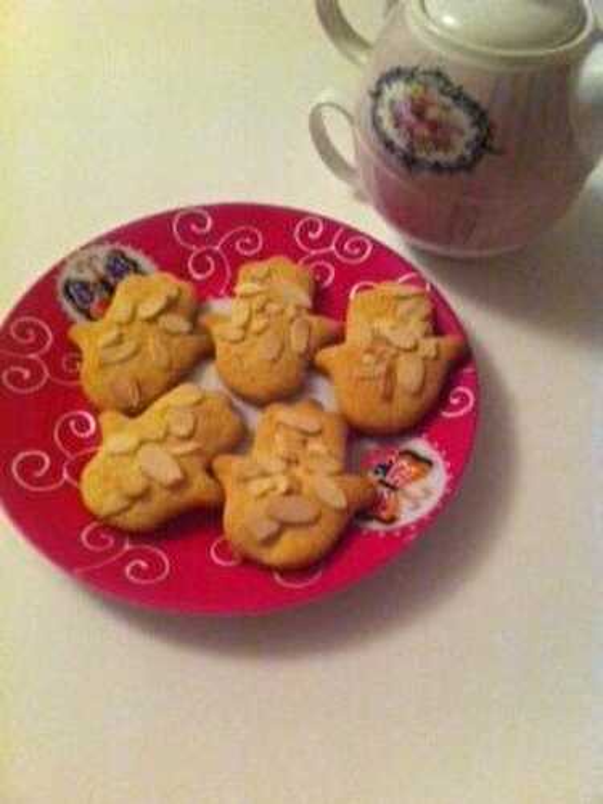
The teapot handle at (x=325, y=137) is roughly 2.0 cm across.
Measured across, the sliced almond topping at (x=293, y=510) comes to 1.2 cm.
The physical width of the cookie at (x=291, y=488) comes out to 6.4 cm.
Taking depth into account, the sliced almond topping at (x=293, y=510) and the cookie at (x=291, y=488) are 1.1 cm apart.
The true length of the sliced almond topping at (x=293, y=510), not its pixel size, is 2.1 cm.
